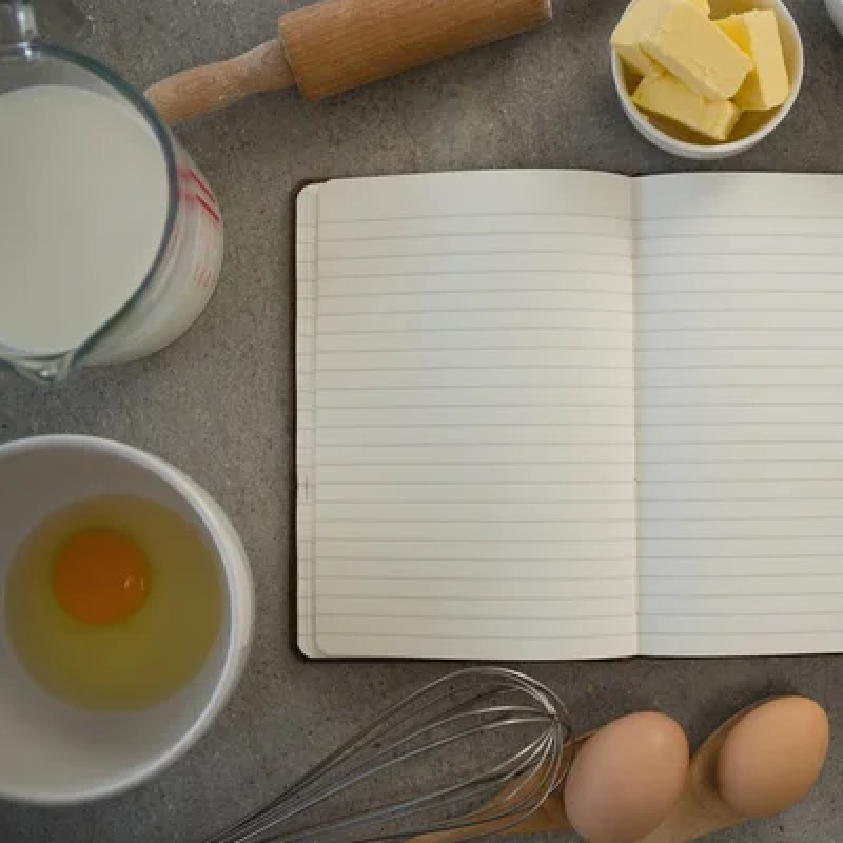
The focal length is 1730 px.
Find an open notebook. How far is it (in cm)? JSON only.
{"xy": [633, 418], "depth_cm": 64.2}
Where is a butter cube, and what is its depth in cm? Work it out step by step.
Location: (685, 106)
Edges: (637, 87), (734, 125)
Size in the image = sqrt((734 - 637)^2 + (125 - 87)^2) = 104 px
True size ≈ 3.7 cm
Depth = focal length * true size / size in the image = 1730 * 3.7 / 104 = 61.5 cm
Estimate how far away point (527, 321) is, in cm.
63.8
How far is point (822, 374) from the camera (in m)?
0.646
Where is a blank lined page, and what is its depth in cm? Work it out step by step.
Location: (468, 418)
Edges: (468, 173), (468, 658)
Size in the image = 658 - 173 = 485 px
True size ≈ 18.0 cm
Depth = focal length * true size / size in the image = 1730 * 18.0 / 485 = 64.2 cm
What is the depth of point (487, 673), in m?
0.648
